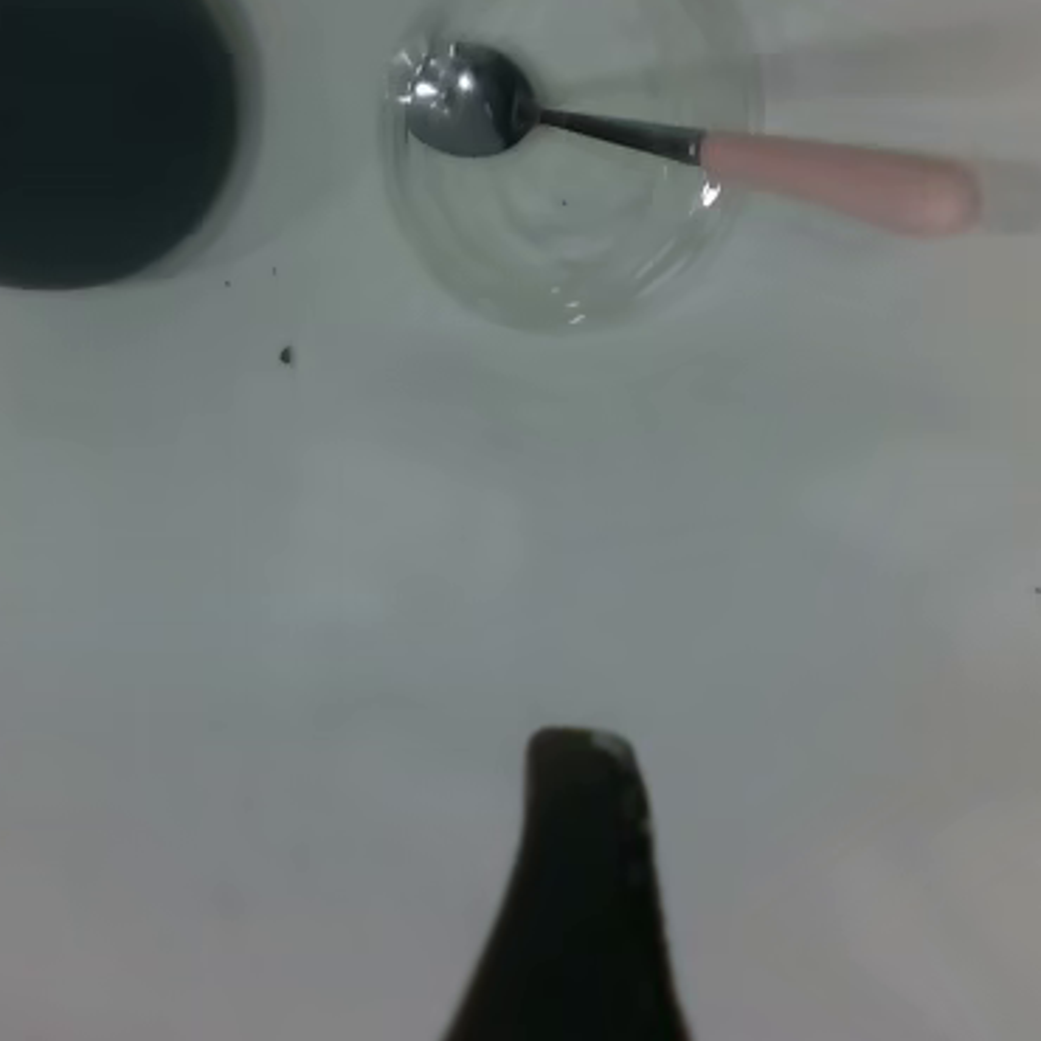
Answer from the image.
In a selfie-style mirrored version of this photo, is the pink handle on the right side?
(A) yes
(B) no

(B)

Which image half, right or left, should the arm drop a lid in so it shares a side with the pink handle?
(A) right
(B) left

(A)

